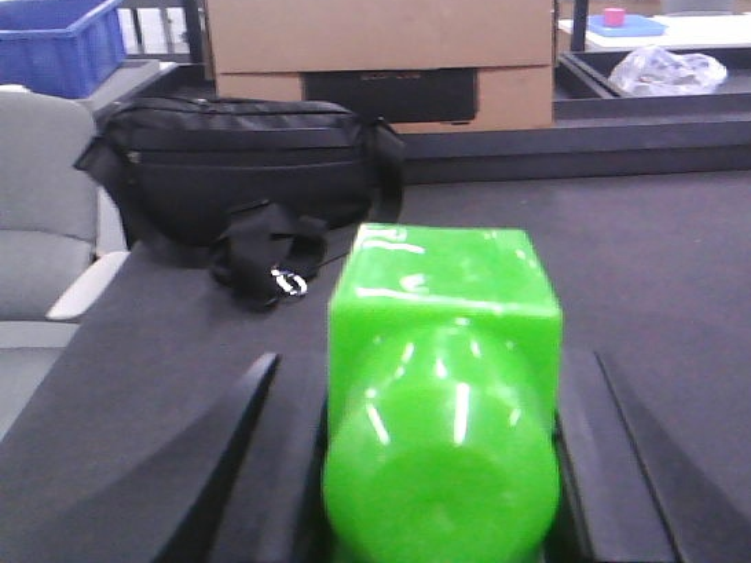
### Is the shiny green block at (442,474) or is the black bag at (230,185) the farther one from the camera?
black bag

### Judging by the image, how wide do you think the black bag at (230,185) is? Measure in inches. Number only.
12.4

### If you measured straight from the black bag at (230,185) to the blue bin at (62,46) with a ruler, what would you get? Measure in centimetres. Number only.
87.1

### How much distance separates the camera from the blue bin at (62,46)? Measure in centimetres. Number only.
139.0

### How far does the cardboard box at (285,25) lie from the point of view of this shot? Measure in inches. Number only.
34.4

